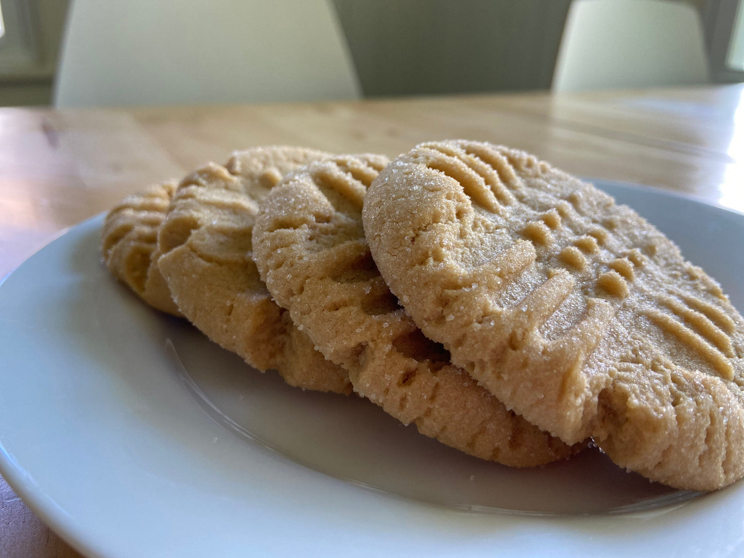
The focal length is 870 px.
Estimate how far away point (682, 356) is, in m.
0.146
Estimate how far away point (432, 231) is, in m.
0.142
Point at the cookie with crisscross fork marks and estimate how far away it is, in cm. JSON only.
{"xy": [374, 317], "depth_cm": 14.2}
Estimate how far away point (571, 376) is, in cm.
13.0
